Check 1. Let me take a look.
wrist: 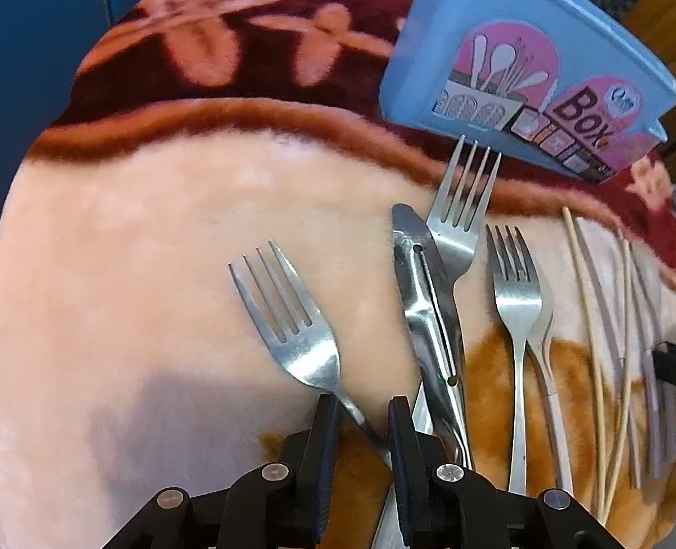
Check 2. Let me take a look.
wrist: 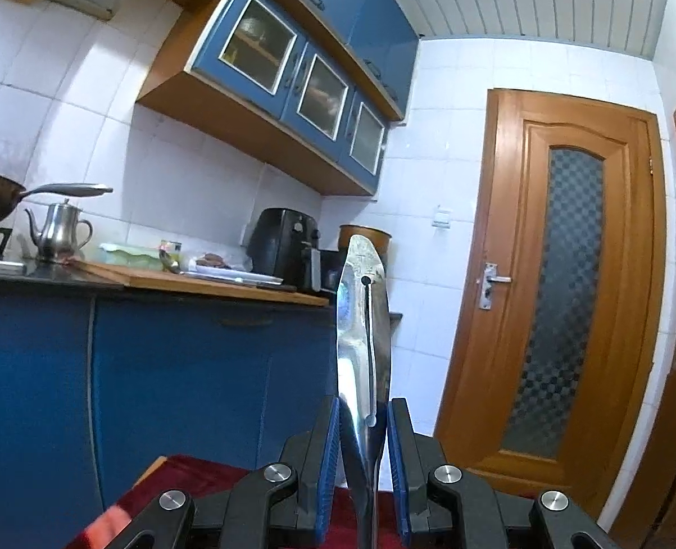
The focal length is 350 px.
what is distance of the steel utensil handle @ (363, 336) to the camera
5.0in
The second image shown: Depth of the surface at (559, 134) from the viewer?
47.4in
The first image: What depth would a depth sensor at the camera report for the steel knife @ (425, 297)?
5.2in
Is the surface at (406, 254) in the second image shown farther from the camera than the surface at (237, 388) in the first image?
yes
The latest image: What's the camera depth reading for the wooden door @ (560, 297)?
45.2in
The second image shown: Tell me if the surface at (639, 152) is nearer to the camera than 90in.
yes
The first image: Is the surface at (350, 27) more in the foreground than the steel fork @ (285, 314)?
no
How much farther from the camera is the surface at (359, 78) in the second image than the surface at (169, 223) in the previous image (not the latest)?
46.8in
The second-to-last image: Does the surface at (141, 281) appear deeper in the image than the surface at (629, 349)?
no
